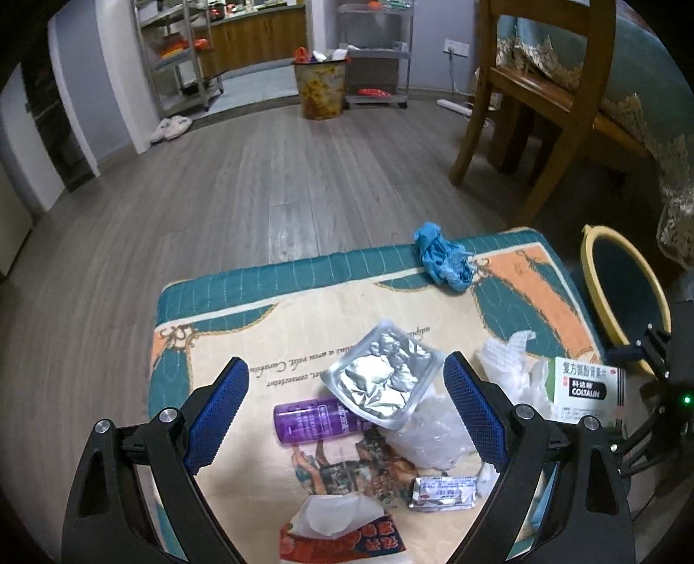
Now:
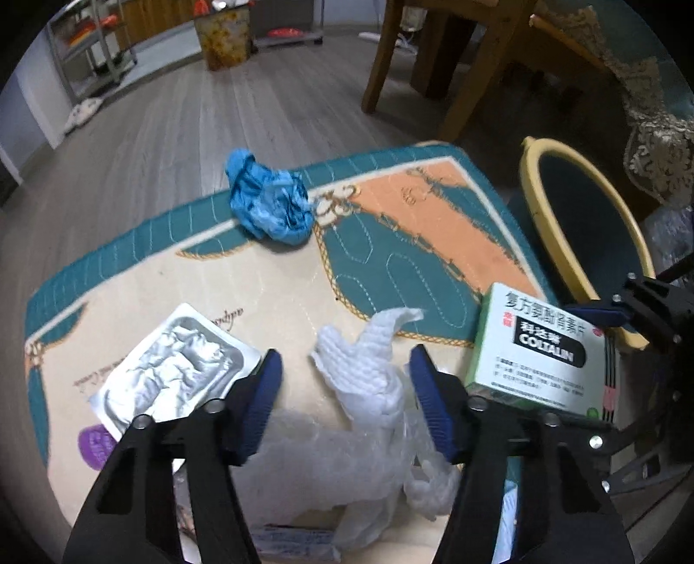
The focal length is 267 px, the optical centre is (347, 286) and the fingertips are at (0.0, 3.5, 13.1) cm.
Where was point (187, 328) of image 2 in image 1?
[397, 334]
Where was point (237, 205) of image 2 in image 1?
[428, 260]
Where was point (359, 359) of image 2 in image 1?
[511, 354]
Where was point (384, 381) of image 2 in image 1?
[521, 367]
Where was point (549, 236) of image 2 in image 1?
[597, 297]
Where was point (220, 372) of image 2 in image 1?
[425, 363]
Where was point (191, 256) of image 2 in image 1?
[386, 287]
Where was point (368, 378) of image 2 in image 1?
[513, 365]
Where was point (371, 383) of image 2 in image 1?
[514, 367]
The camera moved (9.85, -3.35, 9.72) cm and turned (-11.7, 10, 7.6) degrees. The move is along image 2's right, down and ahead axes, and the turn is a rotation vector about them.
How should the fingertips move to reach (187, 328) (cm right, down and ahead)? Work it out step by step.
In image 1: (397, 334)
Lens distortion: too large to triangulate
Depth ≈ 14.0 cm
Right of the camera ≈ -9.7 cm
Down from the camera ≈ 2.5 cm
Offset = (right, down, depth) - fingertips = (-9.7, 2.5, 14.0) - (0.0, 3.5, 13.1) = (-9.7, -1.0, 0.9) cm
Would closing now pinch that exact spot? no
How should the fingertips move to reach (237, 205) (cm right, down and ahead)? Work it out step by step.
In image 1: (428, 260)
Lens distortion: too large to triangulate
Depth ≈ 15.5 cm
Right of the camera ≈ -7.1 cm
Down from the camera ≈ -5.2 cm
Offset = (right, down, depth) - fingertips = (-7.1, -5.2, 15.5) - (0.0, 3.5, 13.1) = (-7.1, -8.7, 2.4) cm
Would closing now pinch that exact spot? no
